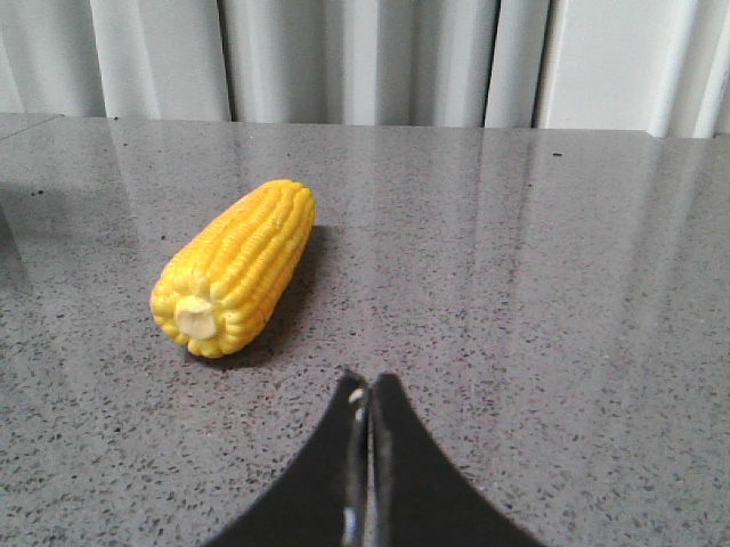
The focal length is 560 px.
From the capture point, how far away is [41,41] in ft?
2.099

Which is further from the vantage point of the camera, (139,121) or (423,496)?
(139,121)

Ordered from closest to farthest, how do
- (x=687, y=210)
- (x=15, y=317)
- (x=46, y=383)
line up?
1. (x=46, y=383)
2. (x=15, y=317)
3. (x=687, y=210)

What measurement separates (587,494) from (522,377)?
6.2 centimetres

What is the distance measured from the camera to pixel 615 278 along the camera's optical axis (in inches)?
12.95

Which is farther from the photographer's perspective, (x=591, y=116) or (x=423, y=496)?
(x=591, y=116)

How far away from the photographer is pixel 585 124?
0.633m

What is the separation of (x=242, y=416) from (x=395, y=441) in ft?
0.511

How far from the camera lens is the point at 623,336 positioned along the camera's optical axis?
0.903 ft

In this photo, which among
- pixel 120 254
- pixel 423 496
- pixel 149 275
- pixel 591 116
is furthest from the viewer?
pixel 591 116

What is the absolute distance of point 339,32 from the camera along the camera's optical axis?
63.2 cm

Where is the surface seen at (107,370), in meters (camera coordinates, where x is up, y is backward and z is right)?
(-0.048, -0.247, -0.115)

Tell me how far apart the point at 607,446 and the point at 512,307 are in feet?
0.327

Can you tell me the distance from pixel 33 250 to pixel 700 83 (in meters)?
0.633

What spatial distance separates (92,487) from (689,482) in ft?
0.676

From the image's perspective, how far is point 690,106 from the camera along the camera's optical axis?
60.3 centimetres

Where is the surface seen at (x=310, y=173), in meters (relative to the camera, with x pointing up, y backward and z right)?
(0.078, -0.495, -0.052)

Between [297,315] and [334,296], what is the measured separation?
26 mm

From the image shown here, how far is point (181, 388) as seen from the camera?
23.7 centimetres

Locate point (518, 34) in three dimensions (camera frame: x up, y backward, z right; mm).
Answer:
(243, -602, 159)

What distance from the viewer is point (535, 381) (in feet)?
0.801

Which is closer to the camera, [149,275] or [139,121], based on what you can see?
[149,275]

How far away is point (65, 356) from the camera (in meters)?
0.257
